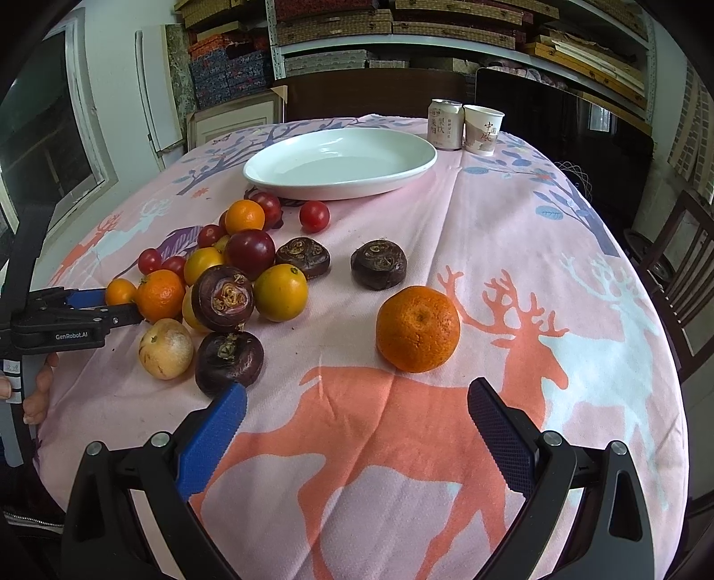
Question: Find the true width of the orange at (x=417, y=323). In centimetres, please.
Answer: Maybe 4.4cm.

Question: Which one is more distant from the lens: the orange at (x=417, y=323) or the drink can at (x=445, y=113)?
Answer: That would be the drink can.

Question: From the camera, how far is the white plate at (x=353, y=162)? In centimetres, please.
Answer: That's 36.2cm.

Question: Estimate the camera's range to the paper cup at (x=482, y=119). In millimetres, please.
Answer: Roughly 338mm from the viewpoint.

